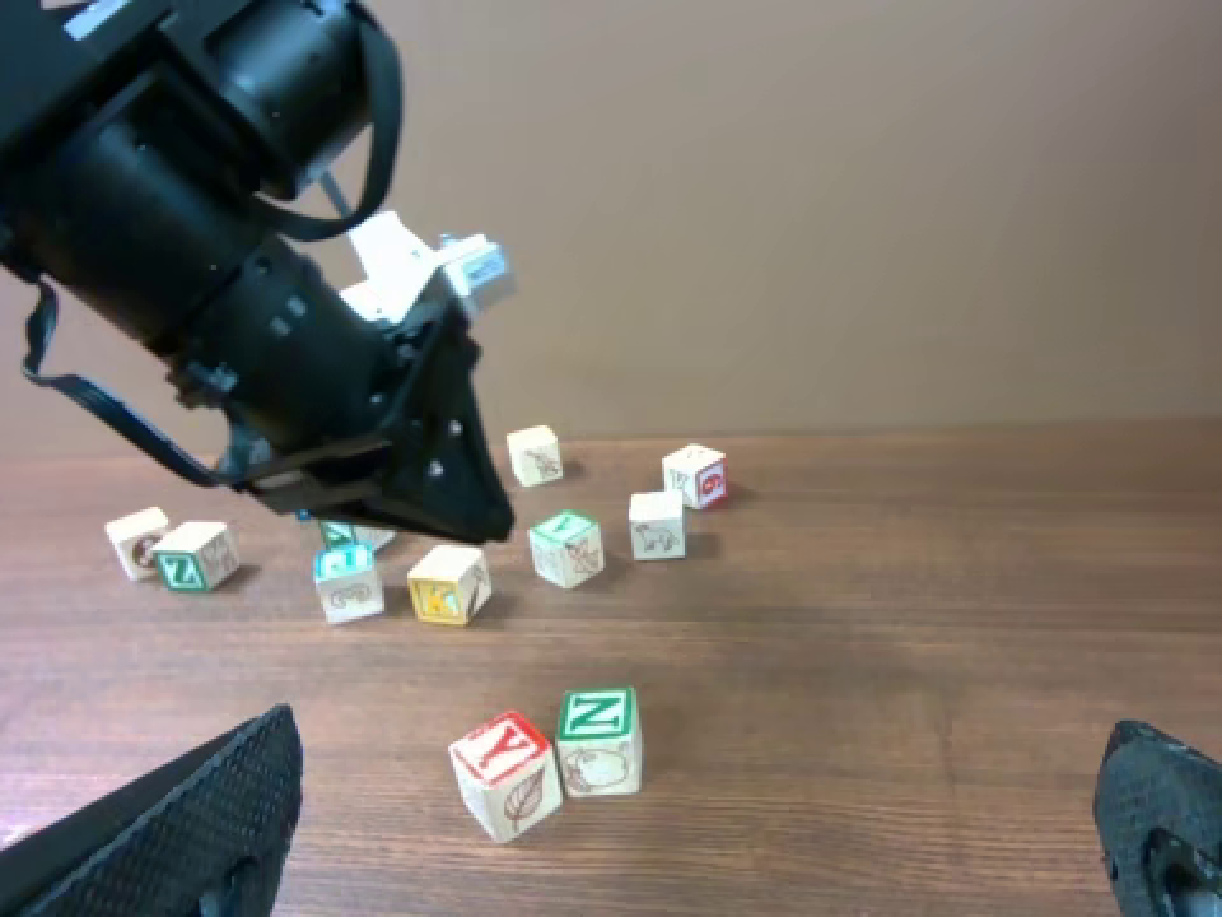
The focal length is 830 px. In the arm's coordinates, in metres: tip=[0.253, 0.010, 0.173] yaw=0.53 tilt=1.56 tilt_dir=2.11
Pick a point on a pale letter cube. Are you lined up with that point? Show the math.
Pale letter cube: at (500, 755)
Spot straight below the gripper: below the picture
Offset right in the picture: about -0.088 m
Offset up in the picture: about 0.164 m
Picture right, in the arm's axes = (cos(yaw), sin(yaw)) = (cos(0.53), sin(0.53)) = (0.863, 0.506)
Picture up, in the arm's axes = (-sin(yaw), cos(yaw)) = (-0.506, 0.863)
Move = offset right * picture right + offset up * picture up = -0.088 * (0.863, 0.506) + 0.164 * (-0.506, 0.863) = (-0.159, 0.097) m
New position = tip + move = (0.253, 0.010) + (-0.159, 0.097) = (0.094, 0.107) m
Length of the move = sqrt((-0.159)^2 + 0.097^2) = 0.186 m
Lined up (within 0.02 m)? 0.186 >= 0.02, so no
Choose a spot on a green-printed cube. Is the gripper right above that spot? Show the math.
Green-printed cube: at (596, 734)
Spot straight below the gripper: below the picture
Offset right in the picture: about -0.052 m
Offset up in the picture: about 0.173 m
Picture right, in the arm's axes = (cos(yaw), sin(yaw)) = (cos(0.53), sin(0.53)) = (0.863, 0.506)
Picture up, in the arm's axes = (-sin(yaw), cos(yaw)) = (-0.506, 0.863)
Move = offset right * picture right + offset up * picture up = -0.052 * (0.863, 0.506) + 0.173 * (-0.506, 0.863) = (-0.132, 0.123) m
New position = tip + move = (0.253, 0.010) + (-0.132, 0.123) = (0.121, 0.133) m
Length of the move = sqrt((-0.132)^2 + 0.123^2) = 0.180 m
Lined up (within 0.02 m)? 0.180 >= 0.02, so no
